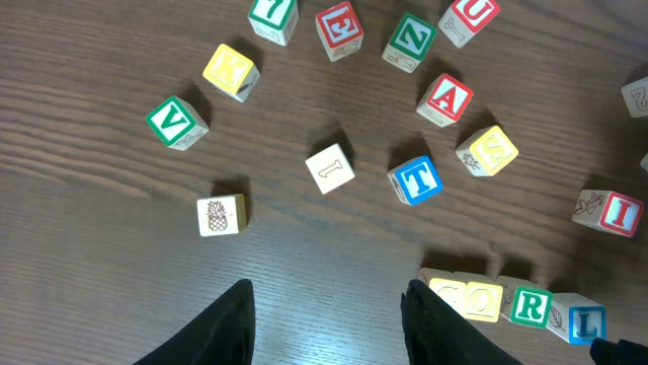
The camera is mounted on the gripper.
Q1. Is the yellow-faced cube at [230, 72] beyond where the jaws end up after a 10 cm advance along their pointing direction? Return JSON.
A1. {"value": true}

Q2. How far does the arm still need to advance before the fingertips are even with the red-lettered cube at [449, 95] (cm)? Return JSON.
A2. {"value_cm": 19.2}

Q3. Is the blue-lettered cube at [415, 178] sitting left or right of the fingertips? Return JSON.
A3. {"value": "right"}

Q4. Measured only along the gripper's pointing direction, how far away from the fingertips is the blue-lettered cube at [415, 178] (cm)? Return JSON.
A4. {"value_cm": 16.3}

Q5. For the hand to aim right at the yellow-faced cube at [230, 72], up or down according to its camera? Return JSON.
A5. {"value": "up"}

Q6. how much do we shift the wrist sideways to center the fingers on the red-lettered cube at [449, 95]
(in cm) Return JSON. Positive means right.
A6. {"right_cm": 9.7}

Q7. In the hand cam, gripper up or down to aim squarely at the red-lettered cube at [449, 95]? Return JSON.
A7. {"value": "up"}

